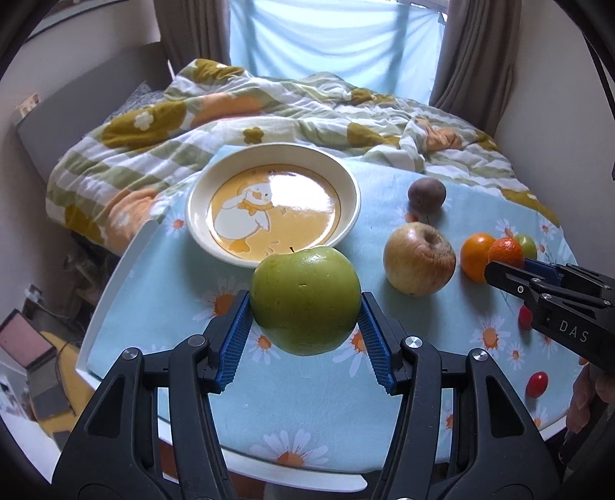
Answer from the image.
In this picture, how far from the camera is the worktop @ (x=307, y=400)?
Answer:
about 16.3 cm
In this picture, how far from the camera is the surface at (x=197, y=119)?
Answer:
about 71.4 cm
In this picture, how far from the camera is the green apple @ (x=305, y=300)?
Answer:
about 9.4 cm
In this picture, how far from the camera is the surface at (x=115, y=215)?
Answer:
about 53.5 cm
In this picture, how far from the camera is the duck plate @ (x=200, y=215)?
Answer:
about 25.7 cm
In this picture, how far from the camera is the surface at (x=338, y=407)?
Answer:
about 15.8 cm
